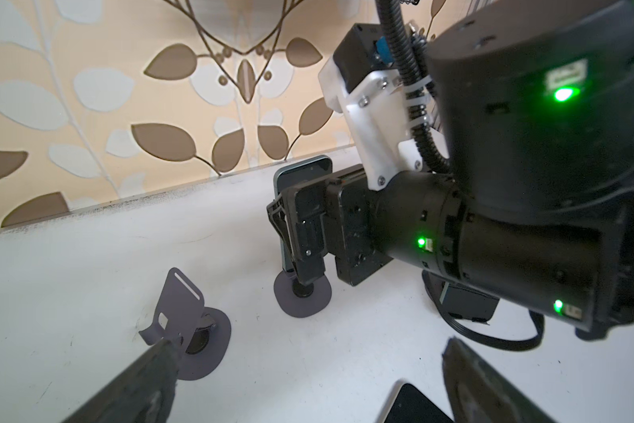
[request] in the frame, does the empty grey stand located at (x=182, y=315) sit left or right of the teal phone?
[reply] Left
[request] Tell me whether the empty grey stand located at (x=182, y=315) needs to go down or up in the image to reach the teal phone.
[reply] Up
